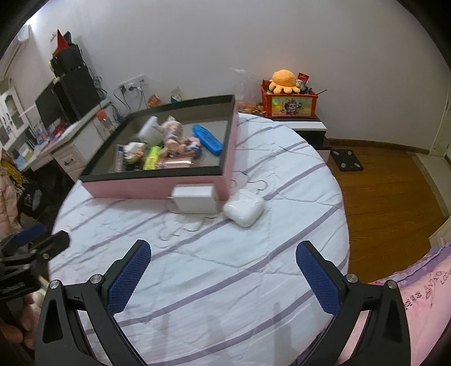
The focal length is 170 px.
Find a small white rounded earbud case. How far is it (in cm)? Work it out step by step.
Position in the image: (245, 206)
Opposite edges: (230, 197), (258, 217)
Size in the image = √((258 - 230)² + (217 - 197)²) = 34 px
Real size ≈ 4.1 cm
Depth = focal length × real size / size in the image = 170 × 4.1 / 34 = 20.5 cm
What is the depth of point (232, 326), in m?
0.131
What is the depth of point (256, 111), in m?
1.017
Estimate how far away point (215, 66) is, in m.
0.901
